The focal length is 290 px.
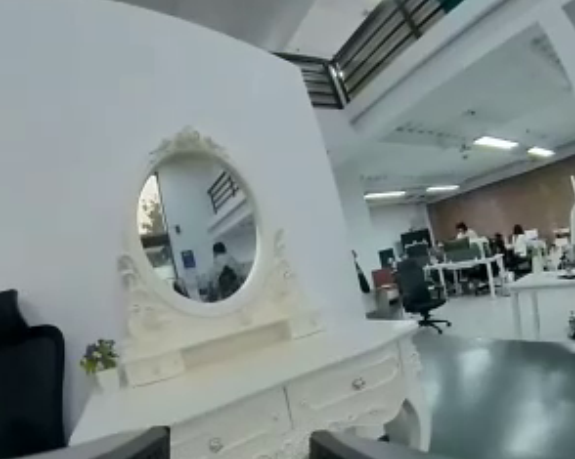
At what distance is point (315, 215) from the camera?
4.359 ft

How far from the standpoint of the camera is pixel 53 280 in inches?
29.77

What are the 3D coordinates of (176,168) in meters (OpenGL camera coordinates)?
(-0.415, 0.243, -1.095)

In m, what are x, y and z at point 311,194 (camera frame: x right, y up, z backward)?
(0.110, 0.158, -1.350)

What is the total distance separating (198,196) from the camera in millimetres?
1118

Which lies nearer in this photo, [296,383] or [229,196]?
[296,383]

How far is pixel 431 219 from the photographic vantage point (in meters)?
6.295

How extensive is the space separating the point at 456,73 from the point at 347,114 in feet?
4.879

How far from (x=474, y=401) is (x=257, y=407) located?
1764 mm

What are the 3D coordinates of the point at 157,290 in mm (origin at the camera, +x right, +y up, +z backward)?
(-432, -193, -906)

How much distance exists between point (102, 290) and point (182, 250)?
31.6cm

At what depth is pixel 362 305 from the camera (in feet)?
4.418

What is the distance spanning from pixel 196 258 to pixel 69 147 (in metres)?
0.620

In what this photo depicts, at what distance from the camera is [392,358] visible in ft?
2.582

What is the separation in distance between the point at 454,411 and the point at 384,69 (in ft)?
10.625

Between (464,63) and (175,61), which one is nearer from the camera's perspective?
(175,61)

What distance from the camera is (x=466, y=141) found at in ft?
14.532

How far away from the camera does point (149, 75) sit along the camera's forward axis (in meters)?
1.119

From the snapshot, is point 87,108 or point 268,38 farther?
point 268,38

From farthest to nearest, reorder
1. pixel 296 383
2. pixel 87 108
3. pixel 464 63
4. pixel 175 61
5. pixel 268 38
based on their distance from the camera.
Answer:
pixel 268 38 > pixel 464 63 > pixel 175 61 > pixel 87 108 > pixel 296 383

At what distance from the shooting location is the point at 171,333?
0.886 meters

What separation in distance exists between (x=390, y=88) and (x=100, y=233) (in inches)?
128.41

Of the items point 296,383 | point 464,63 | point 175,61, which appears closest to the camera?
point 296,383
